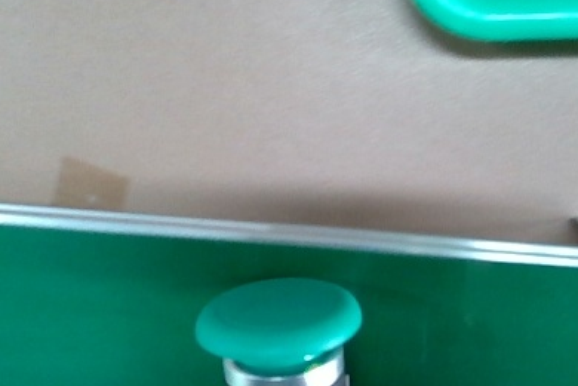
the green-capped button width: 3.9 cm
